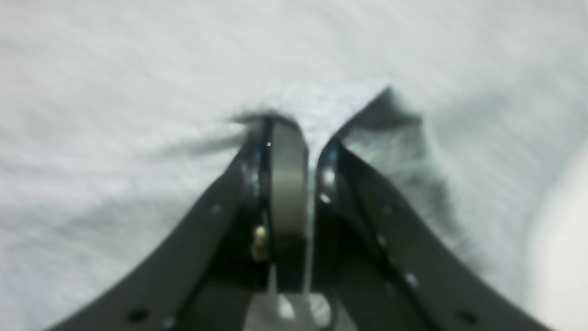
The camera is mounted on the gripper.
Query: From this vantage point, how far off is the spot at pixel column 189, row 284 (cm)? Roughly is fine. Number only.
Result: 7
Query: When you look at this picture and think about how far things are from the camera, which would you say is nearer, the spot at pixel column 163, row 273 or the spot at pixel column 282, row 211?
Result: spot at pixel column 163, row 273
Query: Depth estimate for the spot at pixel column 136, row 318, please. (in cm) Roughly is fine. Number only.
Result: 6
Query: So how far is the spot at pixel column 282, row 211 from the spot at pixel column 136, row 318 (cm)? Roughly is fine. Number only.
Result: 4
